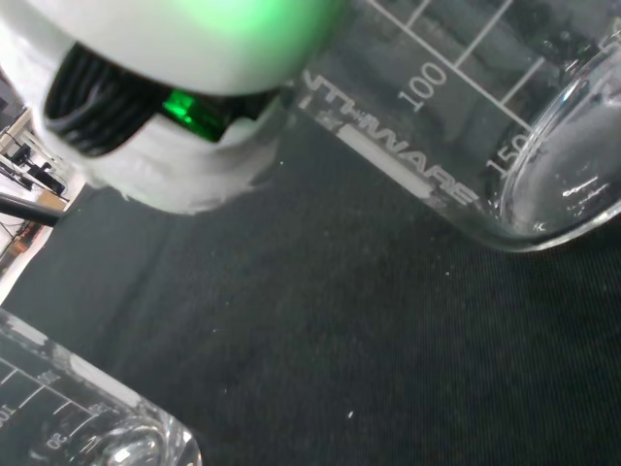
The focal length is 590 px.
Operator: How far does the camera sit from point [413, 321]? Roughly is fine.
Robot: 14 centimetres
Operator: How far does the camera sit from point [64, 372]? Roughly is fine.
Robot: 16 centimetres
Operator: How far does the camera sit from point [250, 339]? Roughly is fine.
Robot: 18 centimetres
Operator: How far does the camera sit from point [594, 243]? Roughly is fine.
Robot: 12 centimetres
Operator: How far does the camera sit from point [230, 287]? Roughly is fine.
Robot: 22 centimetres
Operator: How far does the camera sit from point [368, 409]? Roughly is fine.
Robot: 13 centimetres
